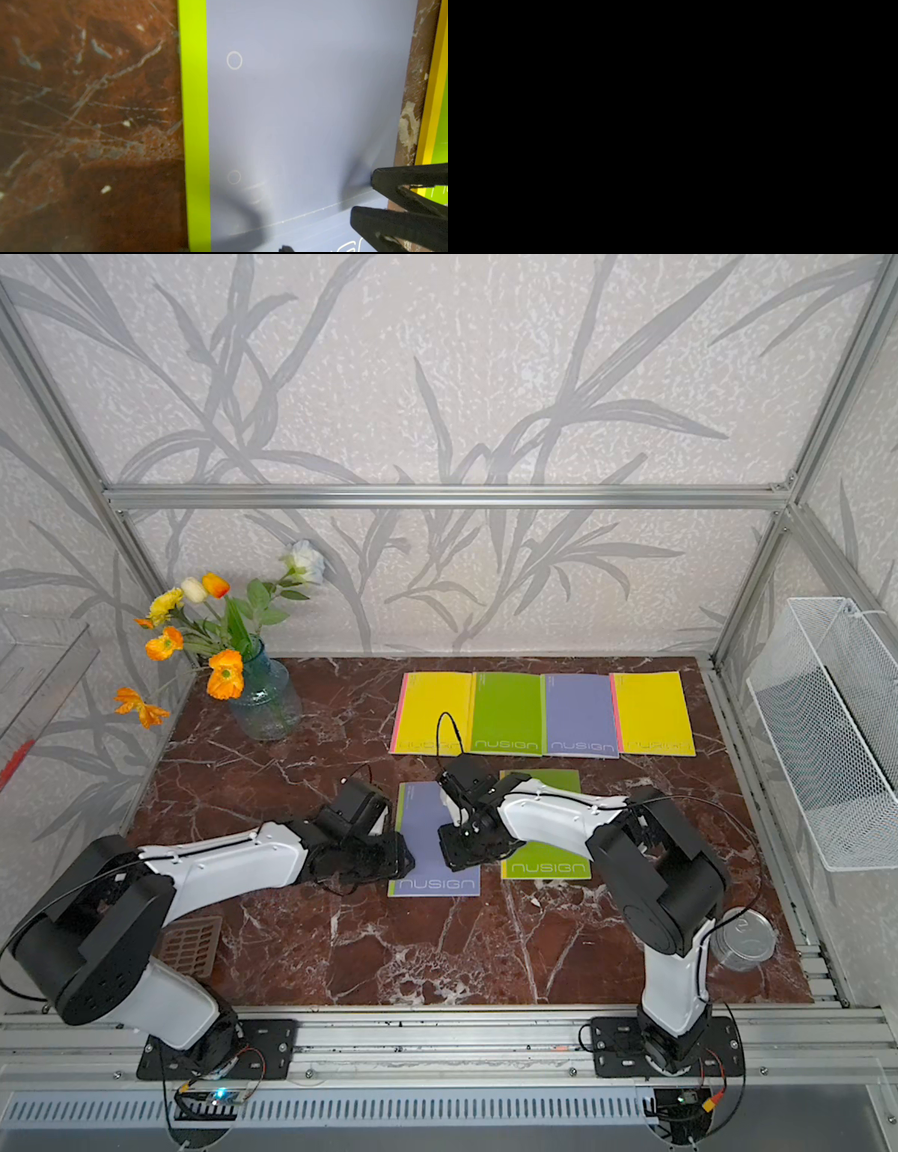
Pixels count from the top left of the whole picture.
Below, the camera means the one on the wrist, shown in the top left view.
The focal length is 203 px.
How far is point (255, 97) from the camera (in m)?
0.095
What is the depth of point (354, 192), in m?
0.136
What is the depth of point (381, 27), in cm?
12.2
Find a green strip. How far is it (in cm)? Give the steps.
Pixel: (195, 120)
Edge pixels: (184, 143), (209, 142)
Size in pixels = sqrt((209 - 184)^2 + (143 - 142)^2) = 25 px
True size ≈ 1.1 cm
Distance = focal length * true size / size in pixels = 203 * 1.1 / 25 = 8.9 cm
